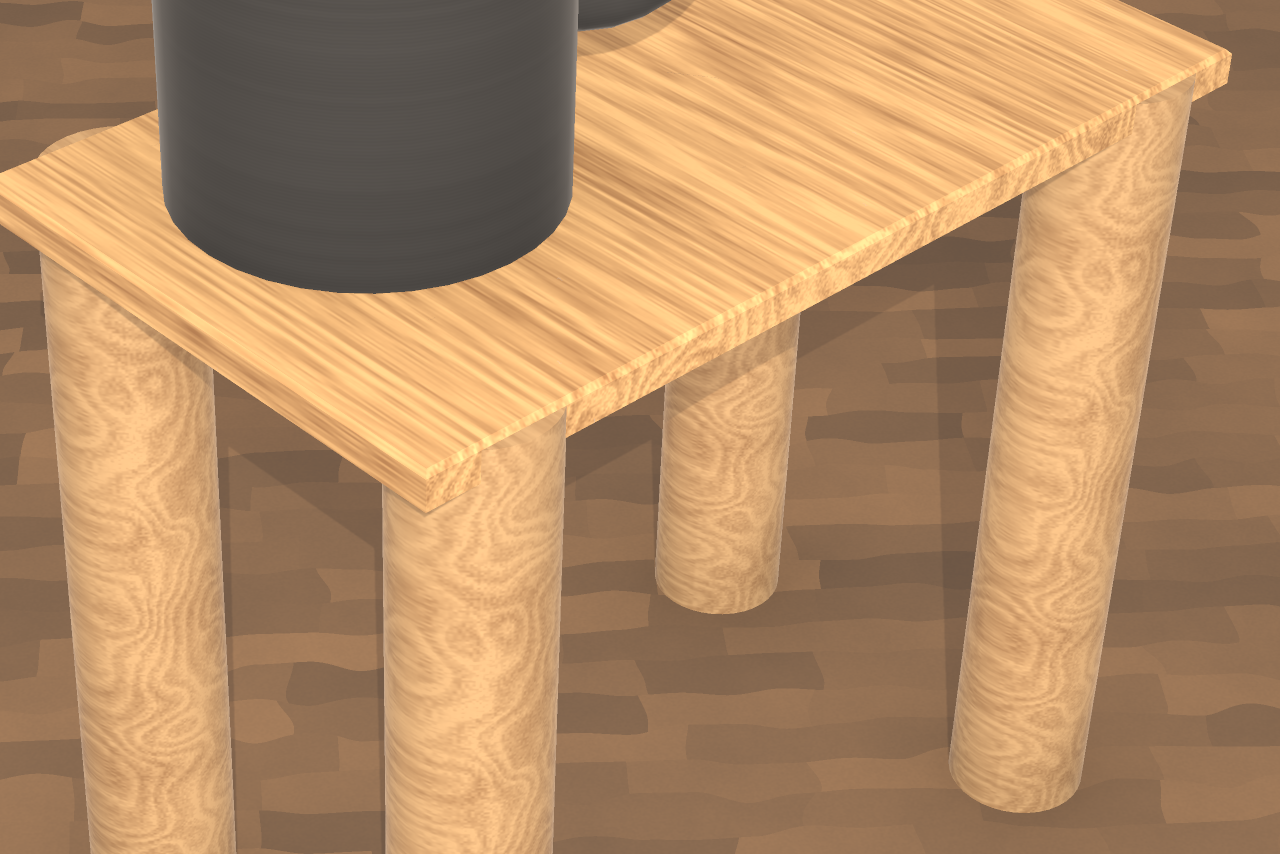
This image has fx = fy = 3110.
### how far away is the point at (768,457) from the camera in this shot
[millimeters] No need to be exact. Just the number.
671

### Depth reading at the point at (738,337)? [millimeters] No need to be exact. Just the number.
489

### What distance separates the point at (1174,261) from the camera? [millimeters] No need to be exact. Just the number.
820

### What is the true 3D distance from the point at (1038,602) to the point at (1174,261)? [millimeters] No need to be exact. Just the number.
232

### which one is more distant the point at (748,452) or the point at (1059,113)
point at (748,452)

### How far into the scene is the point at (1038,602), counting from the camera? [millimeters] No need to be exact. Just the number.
611

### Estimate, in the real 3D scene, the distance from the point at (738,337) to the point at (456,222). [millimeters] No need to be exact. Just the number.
48

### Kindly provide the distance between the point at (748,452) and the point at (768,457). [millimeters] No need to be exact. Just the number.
6

